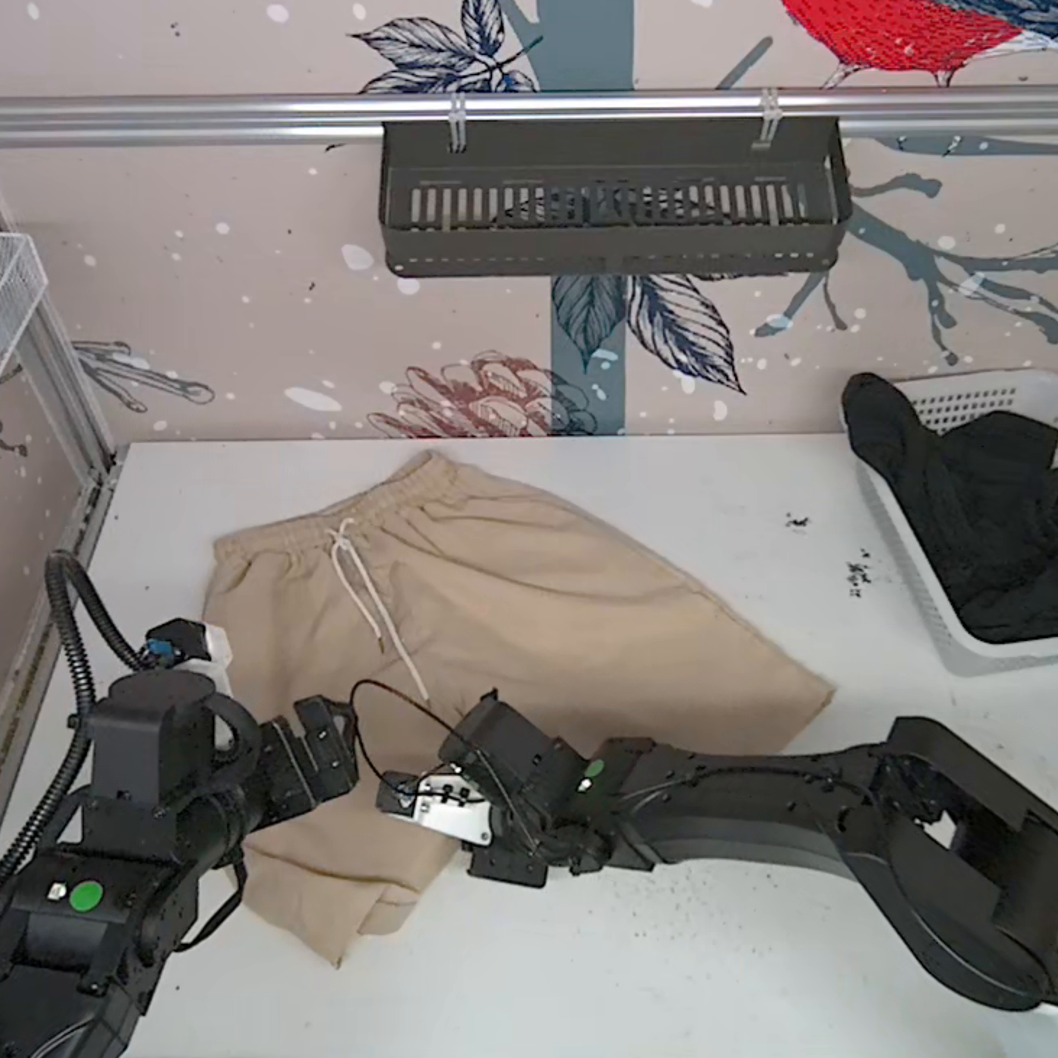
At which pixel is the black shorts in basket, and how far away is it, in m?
(990, 500), 1.100 m
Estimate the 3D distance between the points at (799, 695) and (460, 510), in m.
0.409
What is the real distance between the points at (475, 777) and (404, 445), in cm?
58.2
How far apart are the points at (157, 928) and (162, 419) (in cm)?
82.8
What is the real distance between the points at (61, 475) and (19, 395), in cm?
12.7
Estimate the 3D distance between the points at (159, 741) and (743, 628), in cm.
64.8
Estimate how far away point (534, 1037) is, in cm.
82.9
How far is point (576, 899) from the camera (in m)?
0.890
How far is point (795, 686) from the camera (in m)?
1.015
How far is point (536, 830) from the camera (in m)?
0.749
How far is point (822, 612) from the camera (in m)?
1.072
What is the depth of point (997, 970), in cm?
49.9
